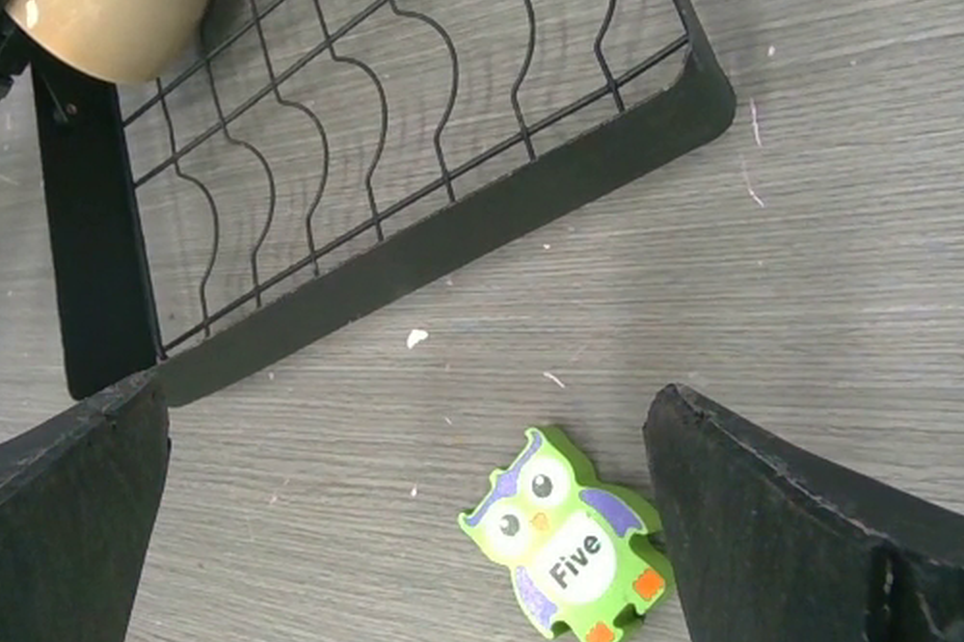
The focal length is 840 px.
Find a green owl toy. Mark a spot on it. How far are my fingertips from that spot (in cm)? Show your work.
Where the fingertips would meet: pixel (404, 401), depth ≈ 14.9 cm
Green owl toy: pixel (563, 542), depth ≈ 28.2 cm
Forward = object depth − fingertip depth = 28.2 − 14.9 = 13.3 cm
Right of the fingertips ≈ 5.1 cm
Down from the fingertips ≈ 6.4 cm
Straight-line distance = √(forward² + right² + down²) = √(13.3² + 5.1² + 6.4²) = 15.6 cm
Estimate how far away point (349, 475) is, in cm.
36.0
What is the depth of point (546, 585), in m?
0.284
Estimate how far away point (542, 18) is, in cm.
31.2
